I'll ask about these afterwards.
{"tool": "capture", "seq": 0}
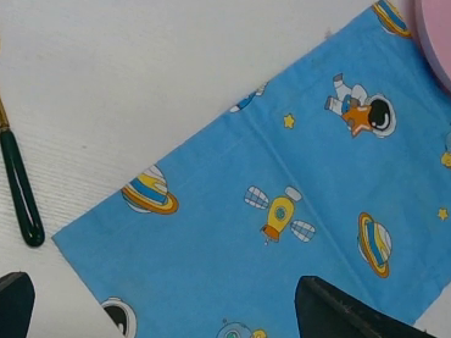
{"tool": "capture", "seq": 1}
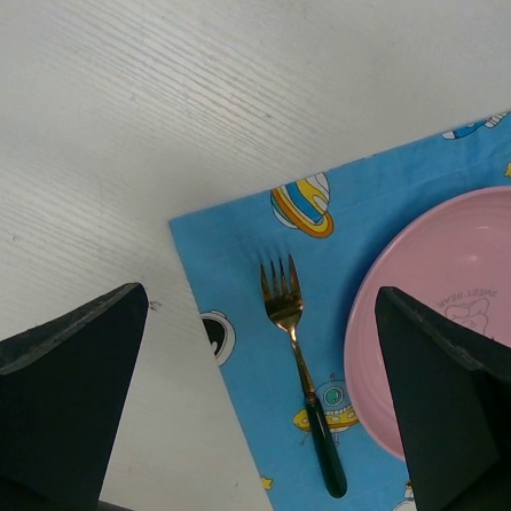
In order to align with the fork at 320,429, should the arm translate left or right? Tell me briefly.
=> Easy: right.
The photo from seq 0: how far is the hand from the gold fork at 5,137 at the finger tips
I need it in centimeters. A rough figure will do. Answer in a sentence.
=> The fingertips are 23 cm from the gold fork at 5,137.
